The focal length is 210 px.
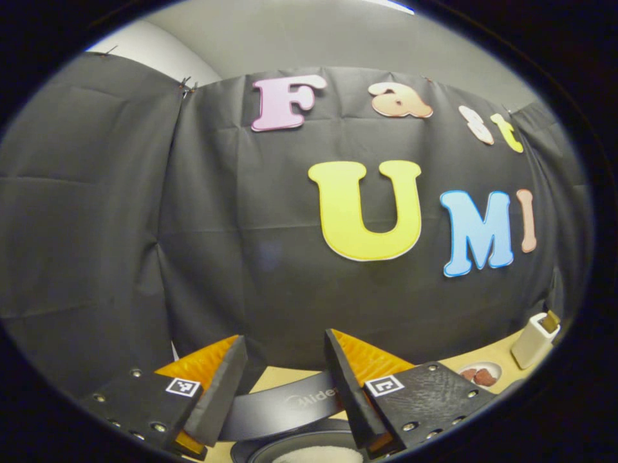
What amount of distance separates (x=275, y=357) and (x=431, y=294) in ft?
1.85

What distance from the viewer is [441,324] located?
509 millimetres

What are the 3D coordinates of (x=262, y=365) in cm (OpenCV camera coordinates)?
(-14.8, 54.4, 57.1)

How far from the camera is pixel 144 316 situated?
478mm

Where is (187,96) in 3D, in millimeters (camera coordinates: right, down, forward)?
(-604, -823, 709)

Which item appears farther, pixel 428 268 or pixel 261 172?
pixel 261 172

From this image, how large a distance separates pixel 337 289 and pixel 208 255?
1.411ft

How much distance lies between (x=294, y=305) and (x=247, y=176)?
0.50 meters

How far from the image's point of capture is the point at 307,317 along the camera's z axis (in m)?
0.57

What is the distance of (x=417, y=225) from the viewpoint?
1.850 feet

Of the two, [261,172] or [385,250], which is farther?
[261,172]

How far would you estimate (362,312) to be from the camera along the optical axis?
0.55 metres

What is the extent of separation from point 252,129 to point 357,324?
84.4 centimetres

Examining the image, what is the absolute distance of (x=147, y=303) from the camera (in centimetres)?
50.7

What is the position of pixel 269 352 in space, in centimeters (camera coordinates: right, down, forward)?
(-12.0, 46.4, 57.4)

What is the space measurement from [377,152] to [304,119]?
0.959ft

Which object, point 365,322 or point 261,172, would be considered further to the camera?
point 261,172

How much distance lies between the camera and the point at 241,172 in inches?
25.53

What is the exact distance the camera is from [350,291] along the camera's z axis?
56.5cm

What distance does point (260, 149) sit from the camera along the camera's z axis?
65.3 cm

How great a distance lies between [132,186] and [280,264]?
23.98 inches
